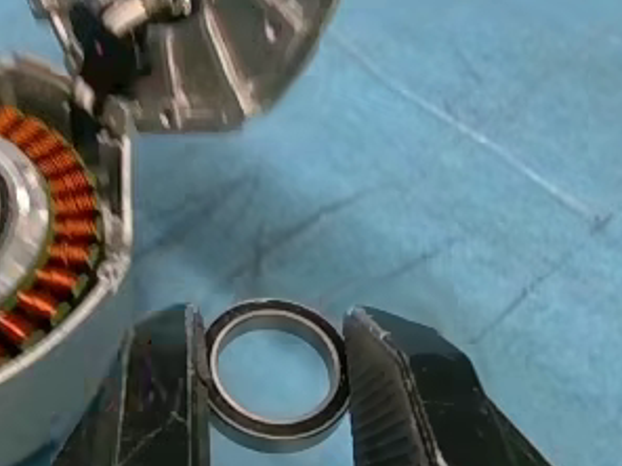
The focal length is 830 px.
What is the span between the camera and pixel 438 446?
0.238 feet

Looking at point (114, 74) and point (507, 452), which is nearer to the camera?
point (507, 452)

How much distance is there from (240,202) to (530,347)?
0.222ft

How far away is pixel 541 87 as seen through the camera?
0.231m

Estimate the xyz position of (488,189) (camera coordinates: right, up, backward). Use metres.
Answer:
(0.040, 0.010, -0.201)

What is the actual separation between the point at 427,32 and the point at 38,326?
0.155 meters

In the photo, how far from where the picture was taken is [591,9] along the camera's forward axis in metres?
0.261

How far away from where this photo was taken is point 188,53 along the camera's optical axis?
134 millimetres

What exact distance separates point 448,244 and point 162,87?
7.7cm

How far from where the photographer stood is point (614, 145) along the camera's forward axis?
21.7cm

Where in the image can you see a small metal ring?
[274,372]

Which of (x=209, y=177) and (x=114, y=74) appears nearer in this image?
(x=114, y=74)

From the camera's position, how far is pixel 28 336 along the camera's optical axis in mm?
125

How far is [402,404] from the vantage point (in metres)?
0.078

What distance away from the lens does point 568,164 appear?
21.1 centimetres

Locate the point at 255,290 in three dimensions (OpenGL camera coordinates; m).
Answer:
(-0.012, -0.012, -0.171)

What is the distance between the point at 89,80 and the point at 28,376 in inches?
2.39

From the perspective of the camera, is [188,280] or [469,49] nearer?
[188,280]
